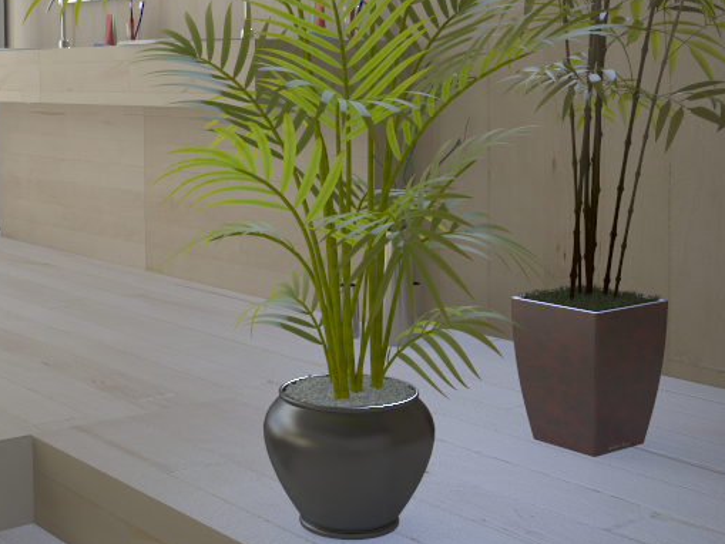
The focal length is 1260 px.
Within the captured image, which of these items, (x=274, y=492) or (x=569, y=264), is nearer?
(x=274, y=492)

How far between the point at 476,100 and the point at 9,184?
2.59 metres

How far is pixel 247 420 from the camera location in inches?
99.9

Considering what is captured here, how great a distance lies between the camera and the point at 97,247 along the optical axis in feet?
15.2

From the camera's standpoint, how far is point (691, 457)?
235 centimetres

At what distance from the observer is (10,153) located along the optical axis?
5.15 metres

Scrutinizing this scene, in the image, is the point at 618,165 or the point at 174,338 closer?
the point at 618,165

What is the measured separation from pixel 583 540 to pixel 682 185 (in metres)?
1.16

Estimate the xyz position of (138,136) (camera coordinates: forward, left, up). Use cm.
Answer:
(435, 78, 47)

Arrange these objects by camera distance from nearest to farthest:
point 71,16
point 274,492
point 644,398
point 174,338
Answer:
1. point 274,492
2. point 644,398
3. point 174,338
4. point 71,16

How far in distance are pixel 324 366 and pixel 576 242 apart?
0.87 m

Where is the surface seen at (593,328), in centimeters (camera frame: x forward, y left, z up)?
(227, -40, -9)

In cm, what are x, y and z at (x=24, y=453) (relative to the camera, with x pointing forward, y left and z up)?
(241, 64, -35)

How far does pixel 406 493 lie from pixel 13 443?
871 mm

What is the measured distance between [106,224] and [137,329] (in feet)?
4.18

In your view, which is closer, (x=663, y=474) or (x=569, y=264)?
(x=663, y=474)

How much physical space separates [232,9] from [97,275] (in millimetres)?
1025

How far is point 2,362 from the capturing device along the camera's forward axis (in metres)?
3.00

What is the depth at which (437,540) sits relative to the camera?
6.32 ft

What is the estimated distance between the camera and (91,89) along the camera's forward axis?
3773 millimetres

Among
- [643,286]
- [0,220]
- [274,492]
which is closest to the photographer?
[274,492]

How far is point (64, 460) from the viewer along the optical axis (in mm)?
2312

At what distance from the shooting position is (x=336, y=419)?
184cm
